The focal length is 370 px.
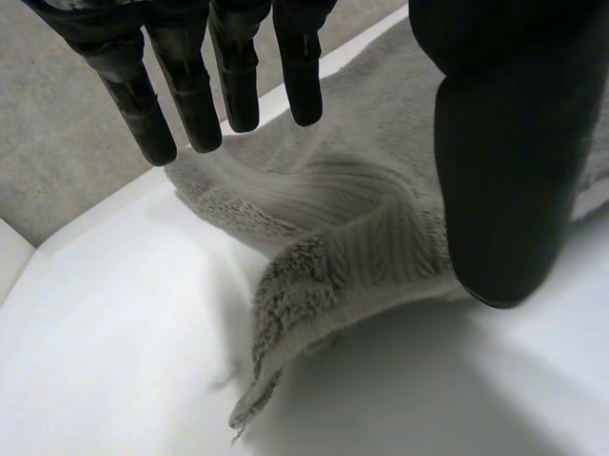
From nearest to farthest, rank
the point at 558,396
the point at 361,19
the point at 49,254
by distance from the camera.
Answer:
1. the point at 558,396
2. the point at 49,254
3. the point at 361,19

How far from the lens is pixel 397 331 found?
14.7 cm

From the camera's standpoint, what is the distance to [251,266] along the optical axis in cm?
23.5

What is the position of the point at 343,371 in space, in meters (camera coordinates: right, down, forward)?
(0.015, 0.055, 0.145)

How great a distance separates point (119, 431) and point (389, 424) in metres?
0.132

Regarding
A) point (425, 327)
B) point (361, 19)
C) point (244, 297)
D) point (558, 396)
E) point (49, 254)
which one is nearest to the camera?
point (558, 396)

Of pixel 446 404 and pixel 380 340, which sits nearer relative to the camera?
pixel 446 404

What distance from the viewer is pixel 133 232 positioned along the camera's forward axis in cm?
40.6

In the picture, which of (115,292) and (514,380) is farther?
(115,292)

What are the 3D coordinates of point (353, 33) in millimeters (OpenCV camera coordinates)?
(93, -381, 715)

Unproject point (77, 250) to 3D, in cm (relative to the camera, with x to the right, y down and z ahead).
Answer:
(-28.6, 2.4, 46.5)

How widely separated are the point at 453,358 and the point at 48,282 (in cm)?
45.7

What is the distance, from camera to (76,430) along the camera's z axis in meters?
0.193

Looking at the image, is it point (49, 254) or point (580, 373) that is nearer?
point (580, 373)

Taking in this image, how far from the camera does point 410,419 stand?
121 mm

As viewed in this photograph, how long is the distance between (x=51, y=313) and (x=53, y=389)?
13.3cm

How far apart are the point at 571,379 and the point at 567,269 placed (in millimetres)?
43

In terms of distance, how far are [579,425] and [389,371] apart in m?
0.057

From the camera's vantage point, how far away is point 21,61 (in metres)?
0.547

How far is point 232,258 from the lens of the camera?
0.834ft

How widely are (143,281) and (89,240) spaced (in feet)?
0.757

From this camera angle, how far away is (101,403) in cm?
20.0

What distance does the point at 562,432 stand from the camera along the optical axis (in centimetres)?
10.3
